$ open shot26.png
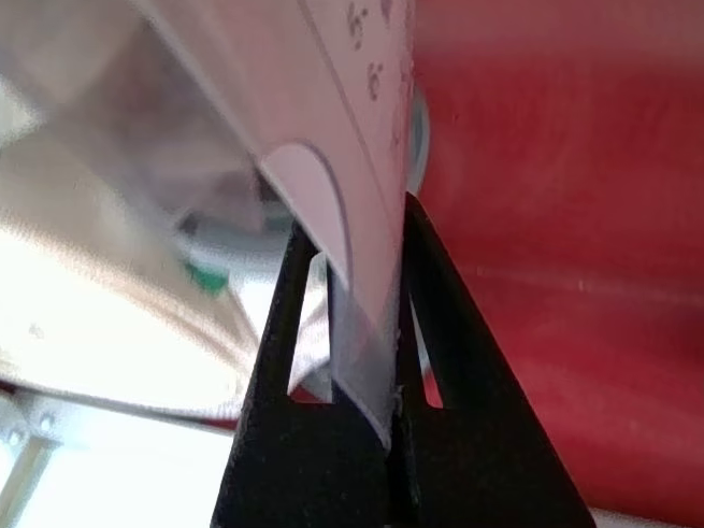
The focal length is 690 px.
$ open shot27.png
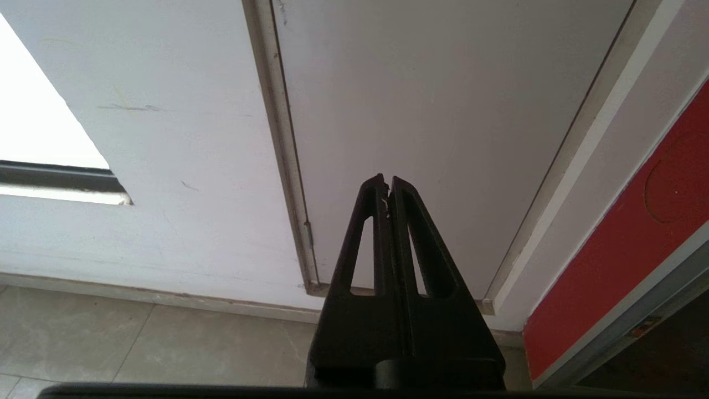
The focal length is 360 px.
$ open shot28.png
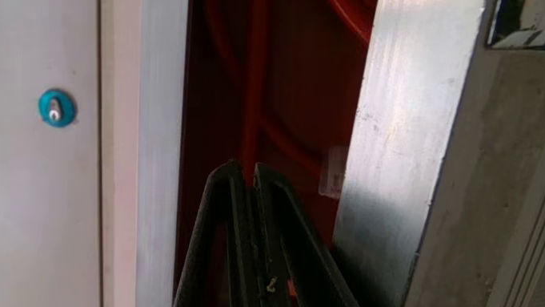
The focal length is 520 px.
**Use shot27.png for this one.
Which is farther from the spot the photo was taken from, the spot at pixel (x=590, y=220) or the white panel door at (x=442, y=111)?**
the spot at pixel (x=590, y=220)

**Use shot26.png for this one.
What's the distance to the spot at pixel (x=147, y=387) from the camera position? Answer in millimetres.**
about 400mm

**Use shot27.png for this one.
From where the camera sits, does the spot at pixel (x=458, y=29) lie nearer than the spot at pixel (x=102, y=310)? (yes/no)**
yes

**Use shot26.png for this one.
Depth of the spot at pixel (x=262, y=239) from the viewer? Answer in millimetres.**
about 231mm

